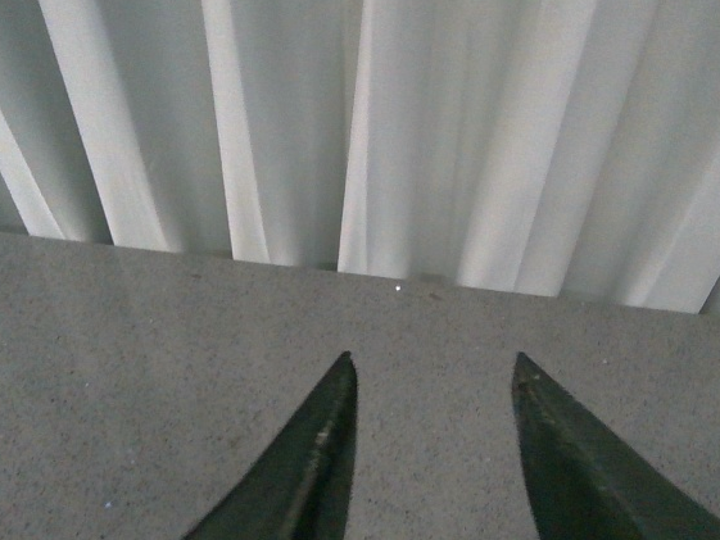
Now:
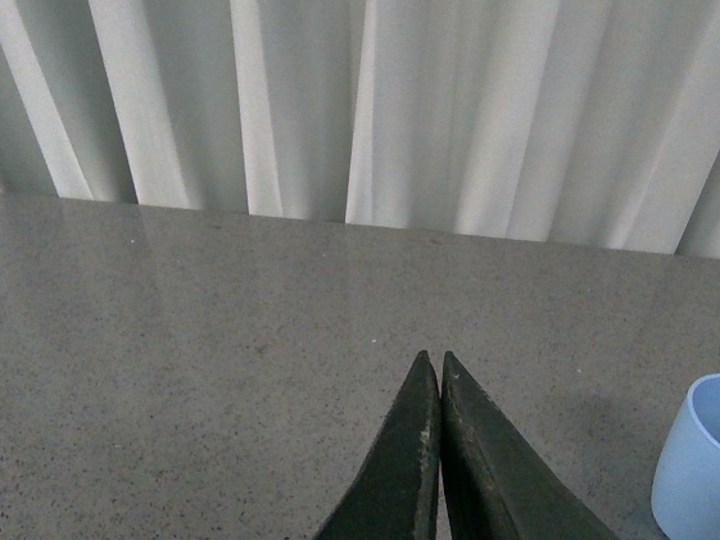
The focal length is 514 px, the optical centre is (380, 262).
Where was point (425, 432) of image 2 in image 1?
on the gripper
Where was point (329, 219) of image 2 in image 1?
[319, 267]
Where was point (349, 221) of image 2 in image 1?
[342, 270]
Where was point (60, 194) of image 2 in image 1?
[30, 232]
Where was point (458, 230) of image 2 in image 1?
[461, 281]
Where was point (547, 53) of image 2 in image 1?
[567, 102]
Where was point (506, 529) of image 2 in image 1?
on the gripper
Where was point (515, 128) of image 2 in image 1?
[527, 181]
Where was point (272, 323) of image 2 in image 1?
[249, 406]
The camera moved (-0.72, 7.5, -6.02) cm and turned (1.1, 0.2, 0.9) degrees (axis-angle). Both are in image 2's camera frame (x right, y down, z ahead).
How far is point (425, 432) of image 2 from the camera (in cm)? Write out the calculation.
Same point in image 1: it moves with the camera, so can't triangulate
Depth by eye ≈ 7.5 cm
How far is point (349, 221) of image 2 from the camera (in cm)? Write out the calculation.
Same point in image 1: (342, 270)
Lens distortion: small
Without the rotation = (342, 270) rotated by (-1.1, -0.2, -0.9) degrees = (340, 280)
Disparity in y = 280 - 221 = 59 px
Pixels from centre = 280 - 262 = 18 px
Depth = (focal length · move down - pixels from centre · move ahead) / disparity = (514 · 7.5 - 18 · (-6.02)) / 59 = (3855 - (-108.36)) / 59 = 3963.36 / 59 = 67.2 cm
